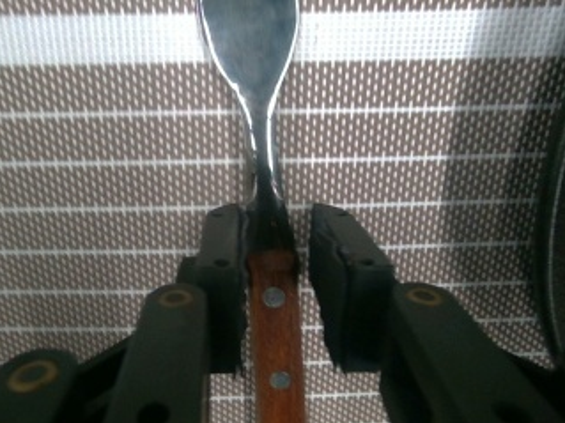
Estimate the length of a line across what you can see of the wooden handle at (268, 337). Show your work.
Actual size ≈ 1.1 cm
Endpoints: (251, 339), (299, 336)
Size in the image = √((299 − 251)² + (339 − 336)²) = 48 px
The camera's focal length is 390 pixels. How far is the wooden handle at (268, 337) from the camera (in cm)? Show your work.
Depth = focal length × actual size / size in the image = 390 × 1.1 / 48 = 8.9 cm
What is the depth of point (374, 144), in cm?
10.3
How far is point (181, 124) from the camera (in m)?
0.100
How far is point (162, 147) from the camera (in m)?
0.102
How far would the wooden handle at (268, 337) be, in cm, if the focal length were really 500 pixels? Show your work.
Depth = focal length × actual size / size in the image = 500 × 1.1 / 48 = 11.5 cm
